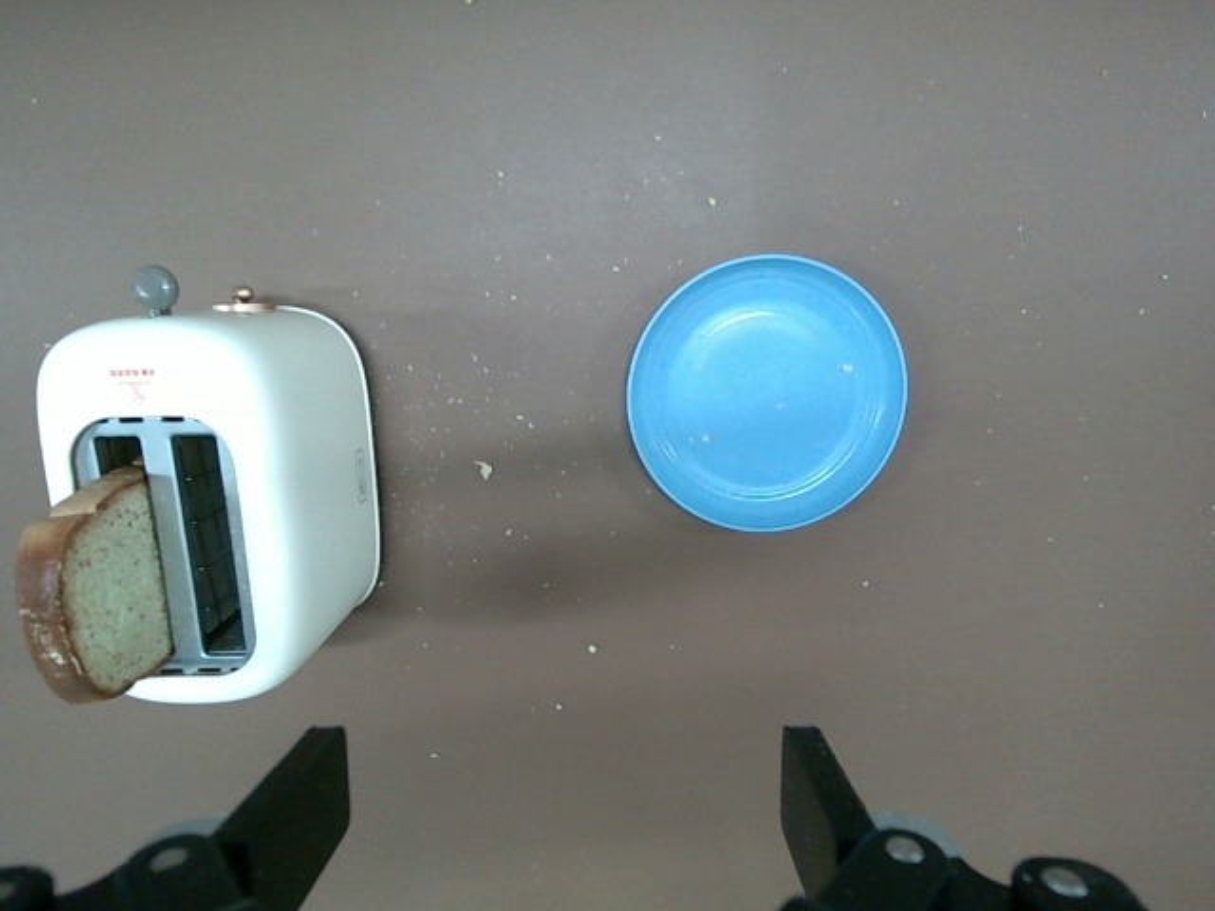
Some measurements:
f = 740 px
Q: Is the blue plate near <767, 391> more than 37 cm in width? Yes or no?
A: No
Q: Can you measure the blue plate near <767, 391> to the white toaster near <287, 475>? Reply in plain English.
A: Looks like 32.7 cm.
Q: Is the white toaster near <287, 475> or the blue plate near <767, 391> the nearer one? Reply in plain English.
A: That's the white toaster.
